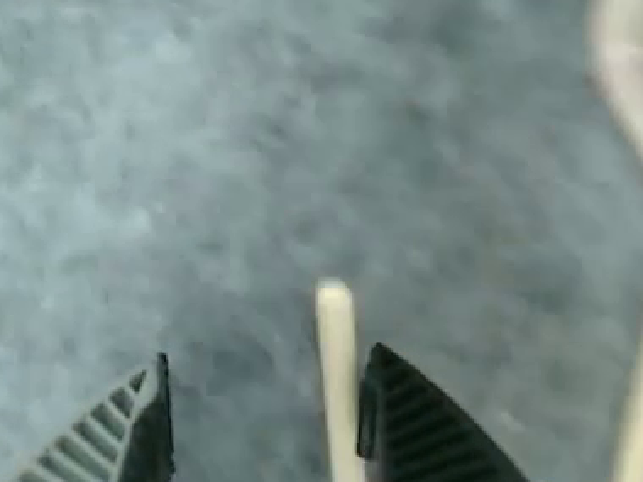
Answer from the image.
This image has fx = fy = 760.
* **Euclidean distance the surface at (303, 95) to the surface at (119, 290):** 4.4 cm
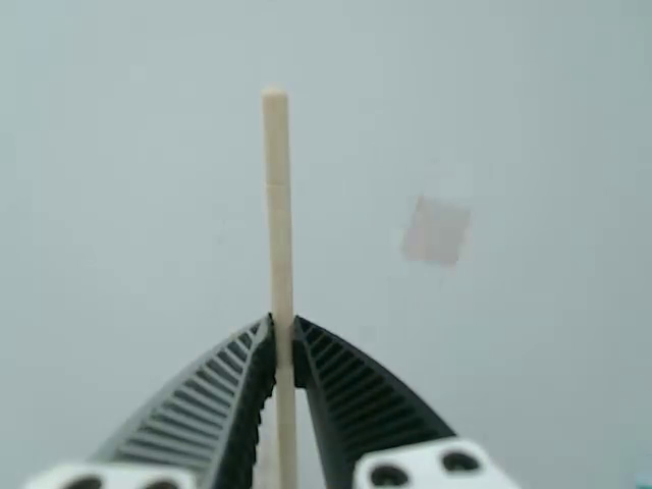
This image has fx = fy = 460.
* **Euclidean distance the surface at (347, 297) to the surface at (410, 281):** 6.5 cm
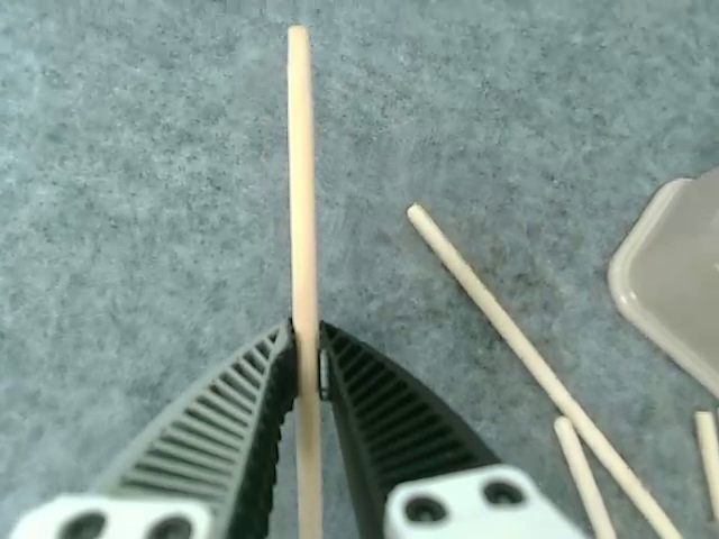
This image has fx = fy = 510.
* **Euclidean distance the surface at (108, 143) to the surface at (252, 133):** 4.8 cm
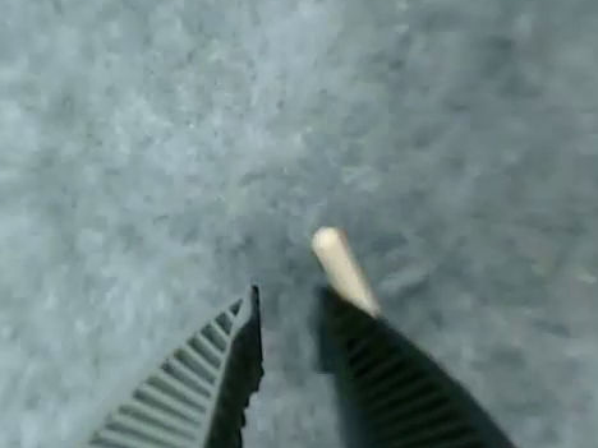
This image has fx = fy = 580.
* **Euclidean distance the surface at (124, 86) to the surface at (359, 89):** 4.8 cm
